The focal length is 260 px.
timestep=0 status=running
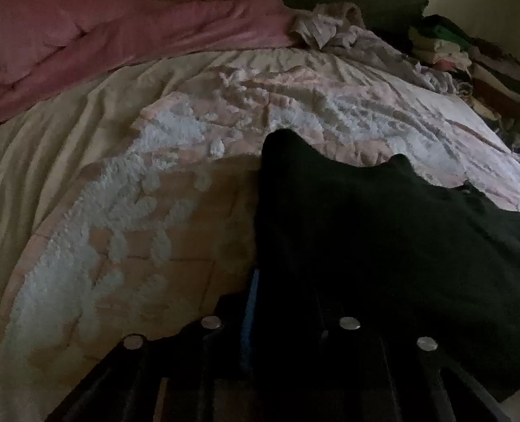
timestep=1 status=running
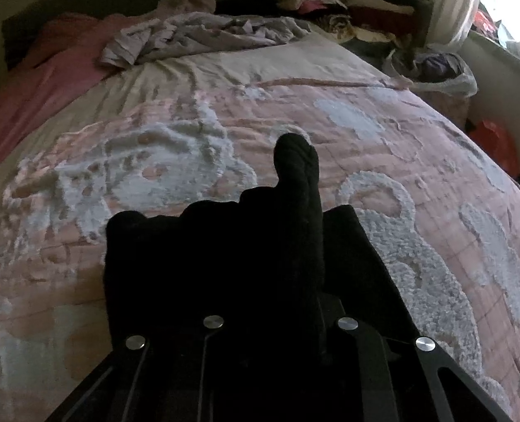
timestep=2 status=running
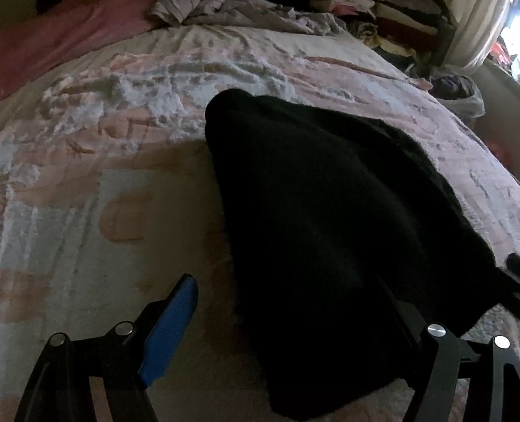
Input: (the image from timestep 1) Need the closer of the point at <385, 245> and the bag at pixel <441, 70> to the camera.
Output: point at <385, 245>
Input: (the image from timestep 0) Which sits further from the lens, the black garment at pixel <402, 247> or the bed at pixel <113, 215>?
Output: bed
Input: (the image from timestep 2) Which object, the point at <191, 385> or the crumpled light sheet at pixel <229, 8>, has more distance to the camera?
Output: crumpled light sheet at pixel <229, 8>
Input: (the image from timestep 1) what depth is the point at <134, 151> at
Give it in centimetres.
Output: 33.2
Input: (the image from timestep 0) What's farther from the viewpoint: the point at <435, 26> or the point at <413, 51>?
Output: point at <413, 51>
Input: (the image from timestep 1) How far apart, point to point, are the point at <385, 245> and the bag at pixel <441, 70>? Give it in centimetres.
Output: 133.1
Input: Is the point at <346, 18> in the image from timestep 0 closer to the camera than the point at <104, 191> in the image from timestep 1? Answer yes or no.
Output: No
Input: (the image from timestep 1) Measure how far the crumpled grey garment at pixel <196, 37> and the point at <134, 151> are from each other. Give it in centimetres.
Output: 55.5
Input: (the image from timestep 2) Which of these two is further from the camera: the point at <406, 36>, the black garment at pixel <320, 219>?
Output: point at <406, 36>
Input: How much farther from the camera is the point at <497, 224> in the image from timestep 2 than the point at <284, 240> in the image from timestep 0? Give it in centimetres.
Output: 8.9
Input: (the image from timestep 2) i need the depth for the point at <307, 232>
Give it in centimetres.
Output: 12.3
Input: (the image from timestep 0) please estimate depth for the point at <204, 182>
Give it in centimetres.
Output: 19.8
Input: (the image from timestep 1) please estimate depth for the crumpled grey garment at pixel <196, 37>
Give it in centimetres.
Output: 64.8
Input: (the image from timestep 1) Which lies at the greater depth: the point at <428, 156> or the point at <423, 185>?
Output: point at <428, 156>
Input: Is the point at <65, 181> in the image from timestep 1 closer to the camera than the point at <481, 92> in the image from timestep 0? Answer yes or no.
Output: Yes
